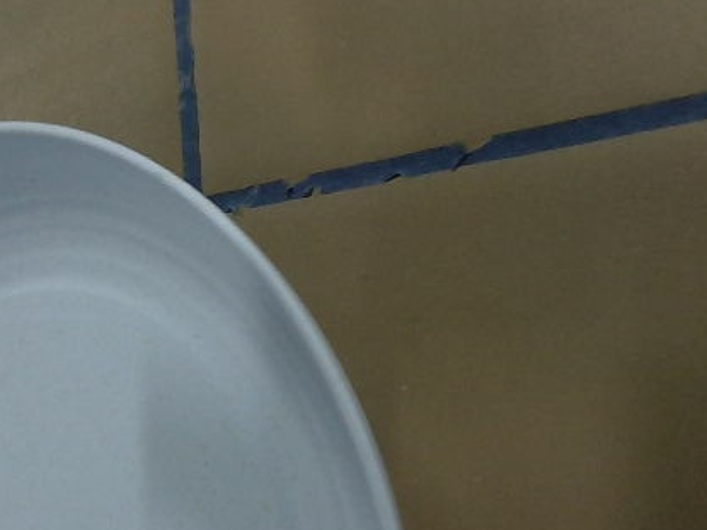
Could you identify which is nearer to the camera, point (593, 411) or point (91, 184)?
point (91, 184)

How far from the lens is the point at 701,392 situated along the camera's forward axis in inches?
10.49

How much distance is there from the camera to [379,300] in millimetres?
316

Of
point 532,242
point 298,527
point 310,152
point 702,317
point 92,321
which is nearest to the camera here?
point 298,527

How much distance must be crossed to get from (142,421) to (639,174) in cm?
19.1

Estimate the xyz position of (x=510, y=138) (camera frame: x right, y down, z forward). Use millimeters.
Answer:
(60, -48, 301)

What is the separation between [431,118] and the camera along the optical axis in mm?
316

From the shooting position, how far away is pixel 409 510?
302 millimetres

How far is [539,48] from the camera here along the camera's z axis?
0.301 meters

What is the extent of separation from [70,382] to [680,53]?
0.753 ft

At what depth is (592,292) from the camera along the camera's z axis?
284mm

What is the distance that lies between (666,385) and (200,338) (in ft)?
0.553

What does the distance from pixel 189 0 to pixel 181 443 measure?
257 millimetres

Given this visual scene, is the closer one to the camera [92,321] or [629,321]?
[92,321]

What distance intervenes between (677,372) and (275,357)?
160 millimetres

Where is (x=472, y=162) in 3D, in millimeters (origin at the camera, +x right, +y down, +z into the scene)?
(46, -40, 306)

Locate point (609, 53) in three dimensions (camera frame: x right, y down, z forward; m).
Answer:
(0.095, -0.078, 0.290)

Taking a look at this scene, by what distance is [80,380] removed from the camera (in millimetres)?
195

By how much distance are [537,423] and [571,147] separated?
102mm

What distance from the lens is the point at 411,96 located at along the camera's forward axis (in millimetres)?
321

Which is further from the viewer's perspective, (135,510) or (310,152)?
(310,152)

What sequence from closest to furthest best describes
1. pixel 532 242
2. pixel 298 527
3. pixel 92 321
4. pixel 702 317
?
pixel 298 527
pixel 92 321
pixel 702 317
pixel 532 242

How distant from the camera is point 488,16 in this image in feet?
1.018
